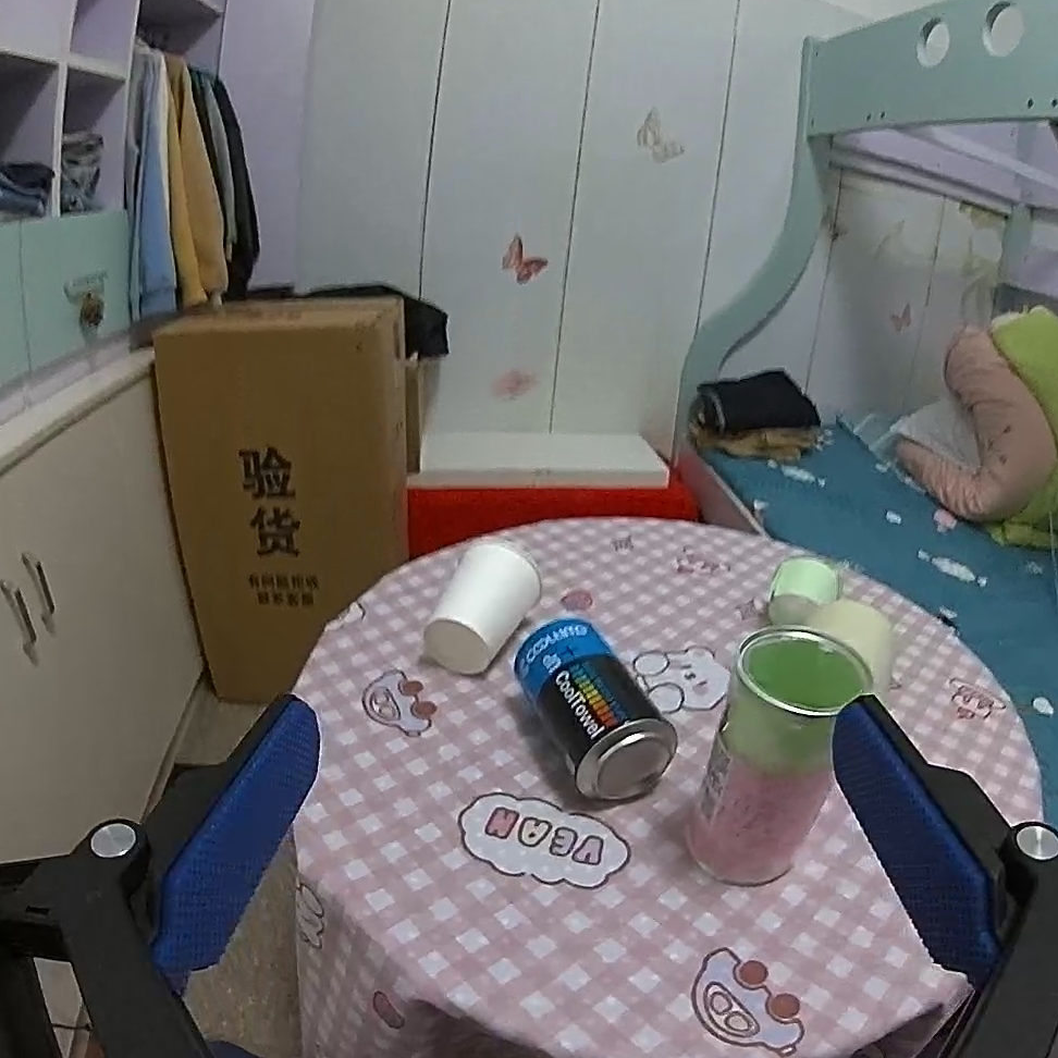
Input: To help someone find the white paper cup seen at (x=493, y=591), should I tell them to look left of the tall jar in the image?
Output: yes
Input: If this image were projected onto a thin screen and watched from in front of the screen, would the white paper cup appear to the left or right of the tall jar?
Output: left
Input: Would the tall jar need a longer hook than the white paper cup to pull it in to the camera?
Output: no
Input: A person stands in front of the camera, facing it. Which of their hands, right or left, is nearer to the cardboard box seen at (x=281, y=404)?
Output: right
